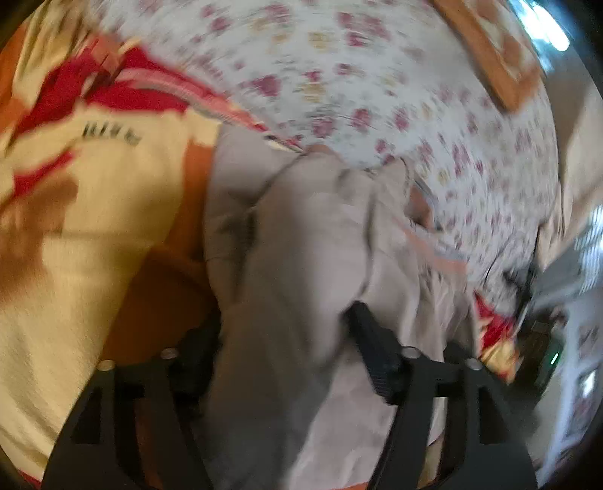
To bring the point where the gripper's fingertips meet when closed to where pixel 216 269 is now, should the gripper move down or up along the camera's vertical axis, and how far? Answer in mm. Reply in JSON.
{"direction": "up", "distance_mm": 25}

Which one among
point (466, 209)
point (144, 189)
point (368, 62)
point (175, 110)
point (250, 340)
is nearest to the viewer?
point (250, 340)

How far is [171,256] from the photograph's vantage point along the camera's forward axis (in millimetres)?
103

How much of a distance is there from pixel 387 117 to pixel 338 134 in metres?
0.068

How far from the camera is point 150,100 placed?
5.83 inches

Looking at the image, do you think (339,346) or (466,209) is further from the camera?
(466,209)

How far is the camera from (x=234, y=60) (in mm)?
174

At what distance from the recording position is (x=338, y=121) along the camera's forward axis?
0.228 metres

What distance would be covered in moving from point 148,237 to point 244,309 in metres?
0.065

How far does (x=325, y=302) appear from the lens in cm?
9.4

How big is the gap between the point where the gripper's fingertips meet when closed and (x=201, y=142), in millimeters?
147

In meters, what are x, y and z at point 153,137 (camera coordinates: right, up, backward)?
(-0.095, 0.076, -0.127)

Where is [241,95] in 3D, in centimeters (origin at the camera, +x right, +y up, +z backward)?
(-5.1, 15.7, -20.1)

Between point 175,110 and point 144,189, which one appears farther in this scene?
point 175,110

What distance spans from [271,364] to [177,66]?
27.2 centimetres

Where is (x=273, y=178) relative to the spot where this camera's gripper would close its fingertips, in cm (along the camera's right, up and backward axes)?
(-1.0, 7.6, -0.5)

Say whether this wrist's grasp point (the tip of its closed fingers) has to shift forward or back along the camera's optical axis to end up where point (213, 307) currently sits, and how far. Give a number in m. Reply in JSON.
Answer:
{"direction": "back", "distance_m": 0.021}

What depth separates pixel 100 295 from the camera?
7.9 centimetres

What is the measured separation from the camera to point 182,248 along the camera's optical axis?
11.3cm

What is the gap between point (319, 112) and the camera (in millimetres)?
219

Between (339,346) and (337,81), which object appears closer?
(339,346)

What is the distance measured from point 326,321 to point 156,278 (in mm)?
81

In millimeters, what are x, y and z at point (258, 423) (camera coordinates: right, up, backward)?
(-11, -60, -62)

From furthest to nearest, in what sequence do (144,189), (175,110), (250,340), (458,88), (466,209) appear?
(466,209) > (458,88) > (175,110) > (144,189) > (250,340)

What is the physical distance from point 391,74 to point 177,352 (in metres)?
0.324

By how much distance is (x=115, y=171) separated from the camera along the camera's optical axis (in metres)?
0.102

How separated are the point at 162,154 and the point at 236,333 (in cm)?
12.0
